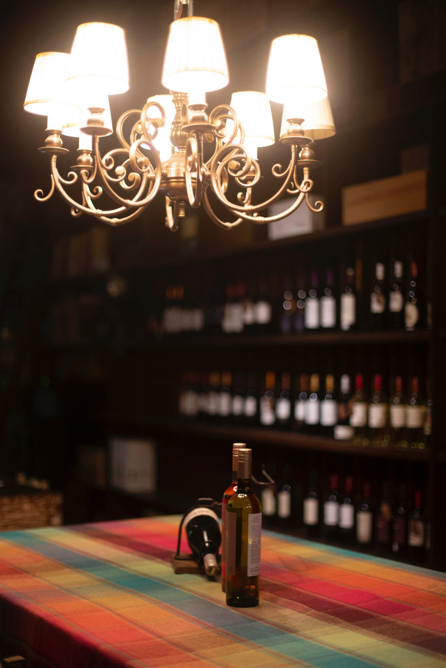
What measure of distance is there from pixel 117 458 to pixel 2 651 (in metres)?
2.80

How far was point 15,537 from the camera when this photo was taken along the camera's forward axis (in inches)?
81.7

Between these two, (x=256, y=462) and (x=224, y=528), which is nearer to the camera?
(x=224, y=528)

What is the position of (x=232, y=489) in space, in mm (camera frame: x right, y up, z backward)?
(19, -326, -1568)

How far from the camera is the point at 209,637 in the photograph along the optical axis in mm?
1300

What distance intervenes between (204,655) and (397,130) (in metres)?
2.34

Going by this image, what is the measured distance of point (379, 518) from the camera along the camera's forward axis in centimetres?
291

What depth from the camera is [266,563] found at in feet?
6.03

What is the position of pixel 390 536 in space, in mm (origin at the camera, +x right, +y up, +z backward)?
(641, -774, -2863)

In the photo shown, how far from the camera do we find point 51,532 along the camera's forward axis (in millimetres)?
2158

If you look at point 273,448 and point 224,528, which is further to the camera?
point 273,448

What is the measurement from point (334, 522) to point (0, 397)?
2.96 metres

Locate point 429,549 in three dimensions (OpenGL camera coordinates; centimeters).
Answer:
(73, -77, -267)

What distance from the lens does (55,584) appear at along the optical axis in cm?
162

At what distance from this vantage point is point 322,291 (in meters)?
3.26

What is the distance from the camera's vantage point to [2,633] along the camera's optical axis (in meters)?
1.54

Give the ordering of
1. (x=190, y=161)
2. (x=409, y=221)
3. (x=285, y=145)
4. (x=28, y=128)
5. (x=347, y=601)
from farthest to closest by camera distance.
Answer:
(x=28, y=128) > (x=285, y=145) > (x=409, y=221) > (x=190, y=161) > (x=347, y=601)

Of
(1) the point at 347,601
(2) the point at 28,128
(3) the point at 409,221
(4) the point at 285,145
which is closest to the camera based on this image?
(1) the point at 347,601

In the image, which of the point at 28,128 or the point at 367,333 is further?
the point at 28,128

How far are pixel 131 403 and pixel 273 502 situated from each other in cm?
139

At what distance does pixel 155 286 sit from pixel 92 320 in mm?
571

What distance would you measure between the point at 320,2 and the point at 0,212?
2889 mm

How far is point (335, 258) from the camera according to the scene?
3.35 m
